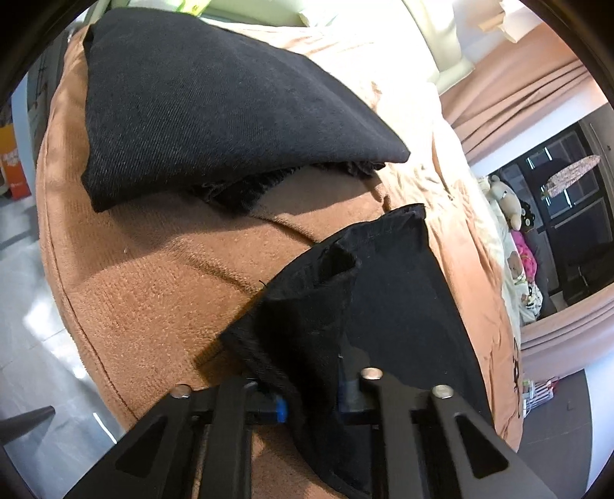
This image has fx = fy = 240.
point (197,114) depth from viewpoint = 0.064 m
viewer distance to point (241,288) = 0.105 m
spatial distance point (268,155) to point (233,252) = 0.049 m
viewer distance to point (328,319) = 0.083 m
